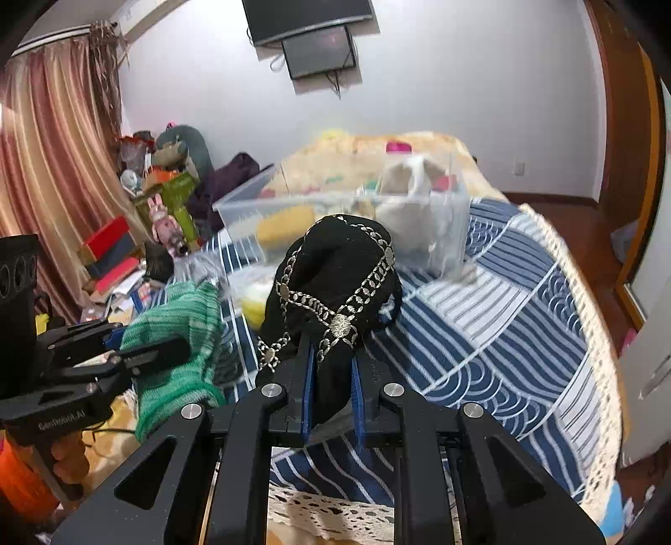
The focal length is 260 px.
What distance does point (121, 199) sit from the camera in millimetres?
1323

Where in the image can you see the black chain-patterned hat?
[336,277]

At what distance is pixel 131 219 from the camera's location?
4.584ft

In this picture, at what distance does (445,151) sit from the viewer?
2.281 feet

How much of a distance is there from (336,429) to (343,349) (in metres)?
0.072

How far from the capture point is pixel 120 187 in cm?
131.2

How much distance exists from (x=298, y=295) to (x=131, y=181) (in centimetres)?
209.0

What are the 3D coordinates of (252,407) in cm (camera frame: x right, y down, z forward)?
(-2.1, 3.5, 6.3)

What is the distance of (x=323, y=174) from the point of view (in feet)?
2.371

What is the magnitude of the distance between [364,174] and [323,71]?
3.349ft

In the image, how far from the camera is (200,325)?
146 millimetres

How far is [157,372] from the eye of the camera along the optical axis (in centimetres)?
11.7

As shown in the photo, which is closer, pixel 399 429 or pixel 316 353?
pixel 399 429

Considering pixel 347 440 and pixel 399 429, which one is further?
pixel 347 440

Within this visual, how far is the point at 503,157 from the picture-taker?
1272 mm

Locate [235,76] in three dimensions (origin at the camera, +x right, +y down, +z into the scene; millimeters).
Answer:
(-595, -1308, 1210)

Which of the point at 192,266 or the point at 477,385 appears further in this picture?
the point at 192,266

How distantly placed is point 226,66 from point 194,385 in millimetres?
1872
